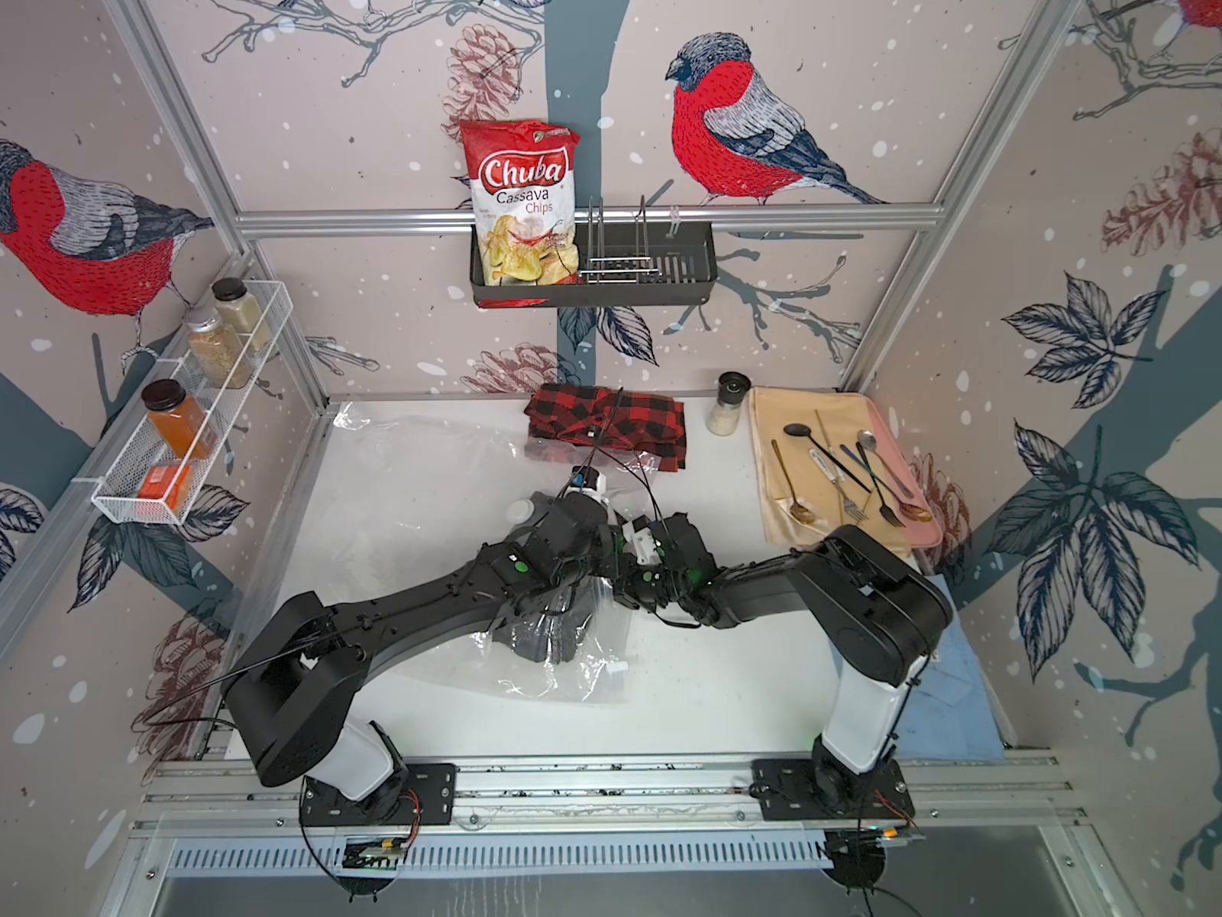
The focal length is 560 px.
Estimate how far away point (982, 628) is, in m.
0.903
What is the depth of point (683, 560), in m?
0.768
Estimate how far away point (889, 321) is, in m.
1.105
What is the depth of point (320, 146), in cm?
89.5
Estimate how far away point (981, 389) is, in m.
0.913
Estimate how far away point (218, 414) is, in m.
0.729
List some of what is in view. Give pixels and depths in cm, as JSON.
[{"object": "small orange box", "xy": [163, 481], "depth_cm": 68.7}, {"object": "gold spoon", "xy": [800, 513], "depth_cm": 101.8}, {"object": "white handled fork", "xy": [822, 464], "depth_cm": 109.4}, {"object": "spice jar black lid", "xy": [236, 306], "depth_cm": 81.8}, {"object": "spice jar silver lid", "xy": [221, 352], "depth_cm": 76.9}, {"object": "glass shaker black lid", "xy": [726, 415], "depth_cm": 113.7}]
